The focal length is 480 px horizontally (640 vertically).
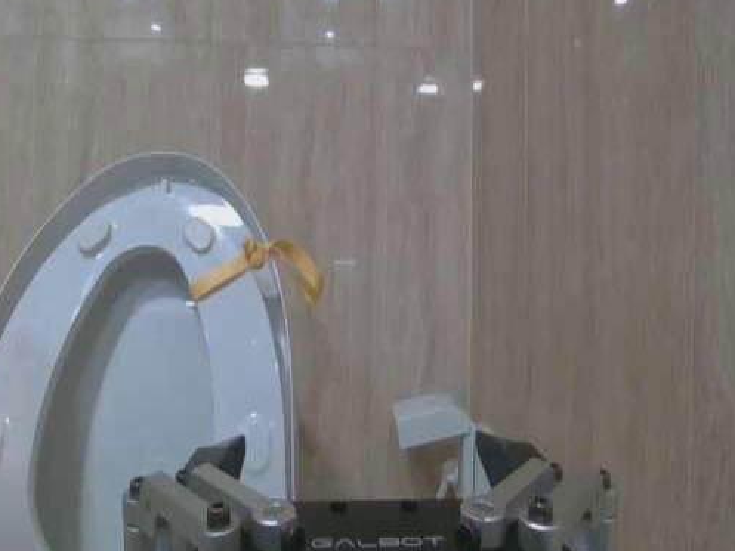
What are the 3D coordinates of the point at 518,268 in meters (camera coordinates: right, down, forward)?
(0.195, -0.007, 0.634)

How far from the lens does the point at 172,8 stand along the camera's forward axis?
860mm

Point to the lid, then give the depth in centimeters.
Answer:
[17,429], 50.3 centimeters

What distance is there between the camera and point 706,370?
1.007 ft

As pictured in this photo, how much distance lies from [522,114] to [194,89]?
1.860ft

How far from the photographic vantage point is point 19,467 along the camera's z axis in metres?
0.49

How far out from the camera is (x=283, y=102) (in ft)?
2.84

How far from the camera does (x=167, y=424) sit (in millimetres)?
569

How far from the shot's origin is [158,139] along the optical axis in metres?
0.85

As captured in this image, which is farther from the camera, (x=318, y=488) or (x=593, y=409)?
(x=318, y=488)

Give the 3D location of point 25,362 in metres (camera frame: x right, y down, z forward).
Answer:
(-0.397, 0.076, 0.527)

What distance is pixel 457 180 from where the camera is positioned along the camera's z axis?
2.841ft

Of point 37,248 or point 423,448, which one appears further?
point 423,448

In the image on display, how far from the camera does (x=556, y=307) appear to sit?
52.0 cm

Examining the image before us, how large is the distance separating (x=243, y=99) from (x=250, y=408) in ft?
1.64

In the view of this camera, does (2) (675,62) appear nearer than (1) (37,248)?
Yes

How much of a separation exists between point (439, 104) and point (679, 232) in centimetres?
58.7

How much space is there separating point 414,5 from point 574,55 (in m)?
0.46
